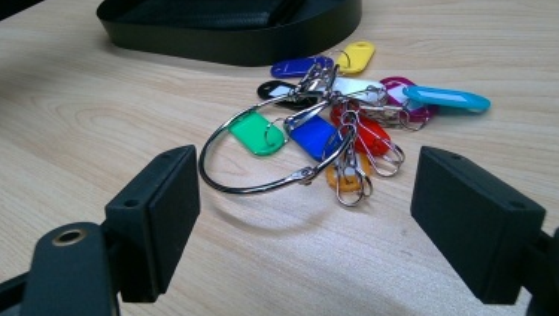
What's the straight distance from the spot at pixel (x=468, y=243) over to the spot at pixel (x=348, y=175)?
A) 3.4 in
B) 1.6 in

A

Tell me the distance from the camera to the spot at pixel (x=343, y=52).
A) 18.8 in
B) 4.6 in
C) 9.3 in

C

Is the spot at pixel (x=270, y=51) at less than 20 in from the camera?
A) No
B) Yes

B

Camera-to-spot at pixel (x=118, y=23) range?
A) 7.7 in
B) 12.1 in

B

